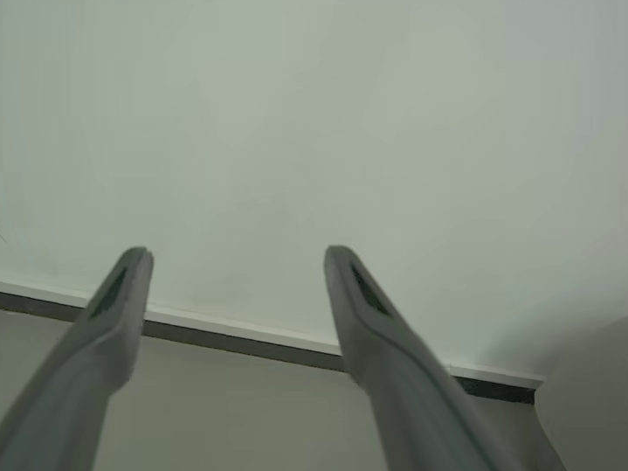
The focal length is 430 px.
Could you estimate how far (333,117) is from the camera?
567 millimetres

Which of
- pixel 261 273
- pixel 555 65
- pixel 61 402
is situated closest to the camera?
pixel 61 402

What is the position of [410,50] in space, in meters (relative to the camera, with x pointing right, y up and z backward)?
(0.114, 0.224, -0.538)

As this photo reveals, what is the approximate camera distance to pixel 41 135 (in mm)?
520

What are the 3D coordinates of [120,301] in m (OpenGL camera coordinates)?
(-0.040, -0.014, -0.083)

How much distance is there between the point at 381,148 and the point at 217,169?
22.3 cm

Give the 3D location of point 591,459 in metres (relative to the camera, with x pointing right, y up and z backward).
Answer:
(0.353, -0.287, -0.610)

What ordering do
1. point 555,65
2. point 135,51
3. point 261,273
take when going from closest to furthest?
point 135,51
point 555,65
point 261,273

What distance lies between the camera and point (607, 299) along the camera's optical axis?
0.782 metres

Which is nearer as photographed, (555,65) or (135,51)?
(135,51)

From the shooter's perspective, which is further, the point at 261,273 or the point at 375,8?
the point at 261,273

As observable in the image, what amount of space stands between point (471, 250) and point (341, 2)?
0.409m

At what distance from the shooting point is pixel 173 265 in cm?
65.3

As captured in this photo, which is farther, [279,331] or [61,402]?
[279,331]

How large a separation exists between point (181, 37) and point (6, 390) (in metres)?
0.549

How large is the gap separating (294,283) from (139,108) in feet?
1.176

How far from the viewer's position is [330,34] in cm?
51.5

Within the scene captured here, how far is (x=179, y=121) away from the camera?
539 mm

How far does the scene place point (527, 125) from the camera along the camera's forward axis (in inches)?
23.90

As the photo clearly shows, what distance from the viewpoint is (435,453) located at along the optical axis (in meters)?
0.064

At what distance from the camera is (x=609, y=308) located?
79.2 cm

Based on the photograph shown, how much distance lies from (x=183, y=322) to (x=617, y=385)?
60.7 cm

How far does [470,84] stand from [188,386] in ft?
1.943
